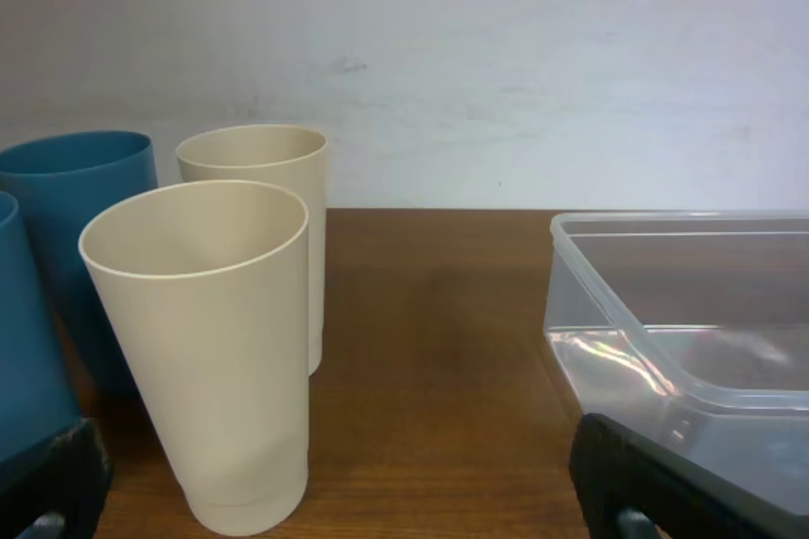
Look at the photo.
Seen from the wrist camera, the container at (683, 304) is offset from the fingertips by 0.271 m to the right.
The gripper's remaining advance to be level with the container at (683, 304) is 0.265 m.
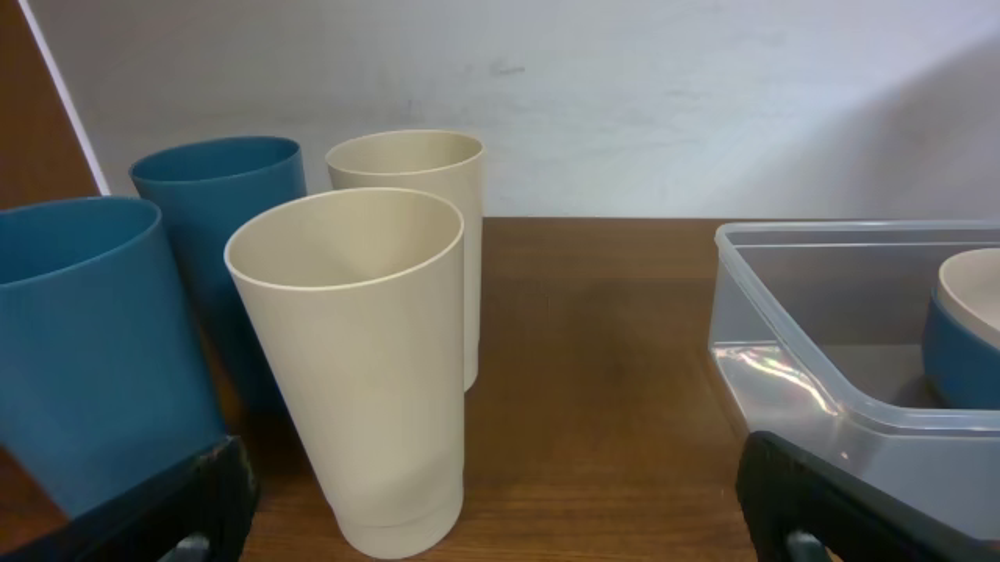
Seen from the wrist camera, the blue bowl at (960, 356) is offset from the fingertips by 0.270 m to the right.
The gripper's remaining advance to be level with the blue bowl at (960, 356) is 0.177 m.
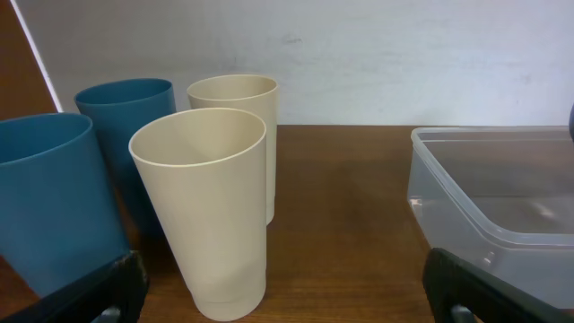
Seen from the wrist camera, the container at (491, 183) is offset from the fingertips by 0.271 m to the right.
The gripper's remaining advance to be level with the container at (491, 183) is 0.265 m.
